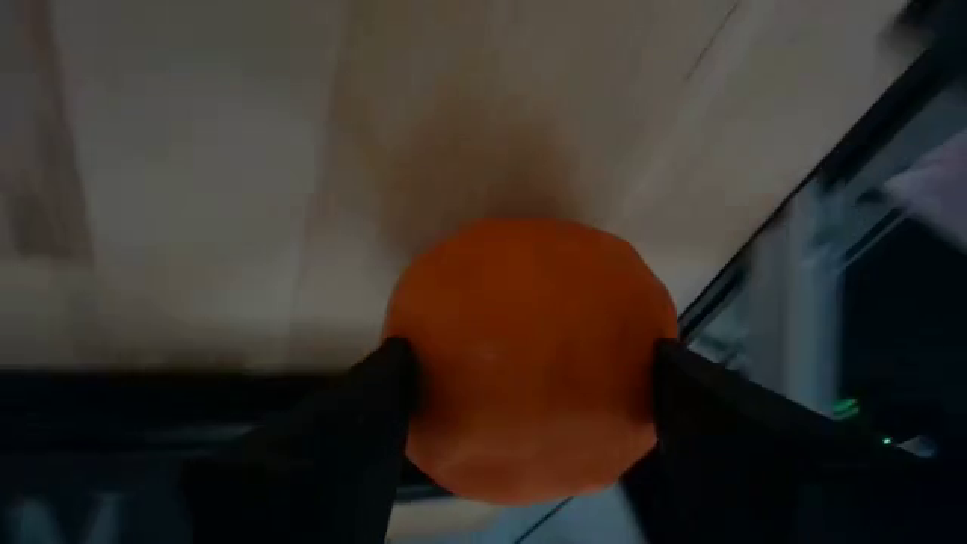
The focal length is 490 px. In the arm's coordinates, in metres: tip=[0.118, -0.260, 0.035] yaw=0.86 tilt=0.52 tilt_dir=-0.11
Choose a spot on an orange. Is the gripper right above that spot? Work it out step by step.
Orange: pixel (526, 355)
Where the gripper would land: (532, 361)
Offset right in the picture ≈ -0.004 m
Offset up in the picture ≈ 0.012 m
Picture right, in the arm's axes = (cos(yaw), sin(yaw)) = (cos(0.86), sin(0.86)) = (0.652, 0.758)
Picture up, in the arm's axes = (-sin(yaw), cos(yaw)) = (-0.758, 0.652)
Move = offset right × picture right + offset up × picture up = -0.004 × (0.652, 0.758) + 0.012 × (-0.758, 0.652) = (-0.012, 0.005) m
New position = tip + move = (0.118, -0.260) + (-0.012, 0.005) = (0.106, -0.255) m
Distance to move = √((-0.012)² + 0.005²) = 0.013 m
Lined up (within 0.02 m)? 0.013 < 0.02, so yes
